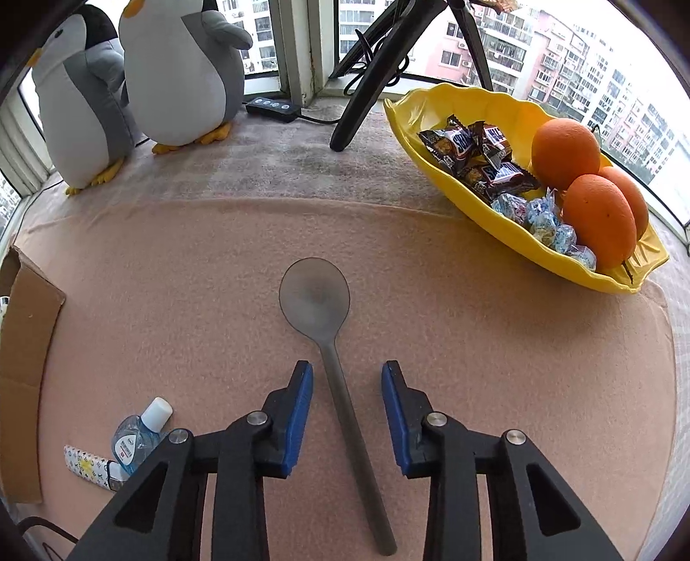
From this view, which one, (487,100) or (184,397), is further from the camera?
(487,100)

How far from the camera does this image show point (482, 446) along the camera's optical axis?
2.61 inches

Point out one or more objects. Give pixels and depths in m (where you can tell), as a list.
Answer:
- small sanitizer bottle (138, 436): 0.099 m
- patterned lighter (92, 468)
- yellow dish (509, 233): 0.110 m
- grey metal spoon (327, 327): 0.136 m

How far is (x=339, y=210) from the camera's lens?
0.557 feet

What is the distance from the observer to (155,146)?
0.695 feet

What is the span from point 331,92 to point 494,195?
215mm

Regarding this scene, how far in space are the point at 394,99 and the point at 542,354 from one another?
0.948 ft

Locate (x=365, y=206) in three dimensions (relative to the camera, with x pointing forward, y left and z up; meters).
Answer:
(0.171, -0.013, 0.063)

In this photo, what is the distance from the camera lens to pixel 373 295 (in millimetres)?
146

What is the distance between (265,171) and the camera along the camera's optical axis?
0.621 feet

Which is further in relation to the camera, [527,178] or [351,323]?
[527,178]

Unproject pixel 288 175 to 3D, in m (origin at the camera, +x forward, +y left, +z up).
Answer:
(0.187, 0.045, 0.096)

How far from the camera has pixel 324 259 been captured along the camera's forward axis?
6.11 inches

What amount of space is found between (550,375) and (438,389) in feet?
0.264

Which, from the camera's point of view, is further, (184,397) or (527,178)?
(527,178)

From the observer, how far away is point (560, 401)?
11.8 centimetres

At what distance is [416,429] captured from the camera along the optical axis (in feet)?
0.246

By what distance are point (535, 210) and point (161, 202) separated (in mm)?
301
